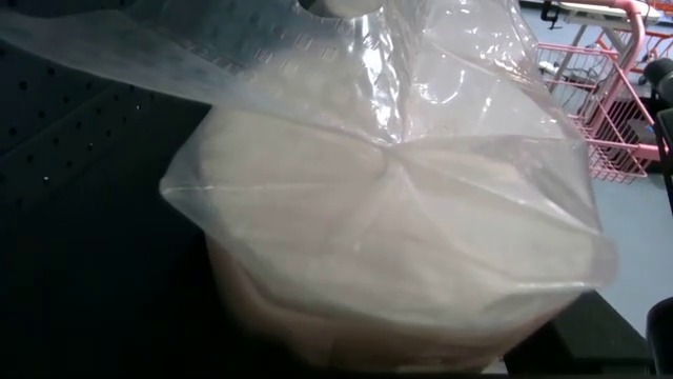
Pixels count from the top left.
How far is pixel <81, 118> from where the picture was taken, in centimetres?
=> The camera is 31.3 cm from pixel <81, 118>.
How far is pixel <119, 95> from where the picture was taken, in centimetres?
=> The camera is 34.5 cm from pixel <119, 95>.
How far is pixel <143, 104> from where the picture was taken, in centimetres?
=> The camera is 37.3 cm from pixel <143, 104>.
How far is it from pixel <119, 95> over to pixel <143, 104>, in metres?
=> About 0.030 m, straight-line.
